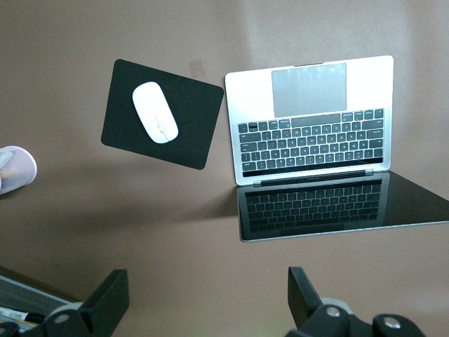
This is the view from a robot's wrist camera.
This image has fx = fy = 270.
Query: how far in front of the tool tip is the silver-grey laptop at 316,119, along the approach
No need to be exact. Reply in plain English.
Result: That'd be 14 inches.
Query: What about the keyboard at 337,140, within 30 inches of the jaw tips? Answer yes or no.
Result: yes
Query: which direction should the robot hand go, and how much, to face the silver-grey laptop at 316,119 straight on
No need to be exact. Reply in plain English.
Result: Jog 7 inches right and 5 inches up.
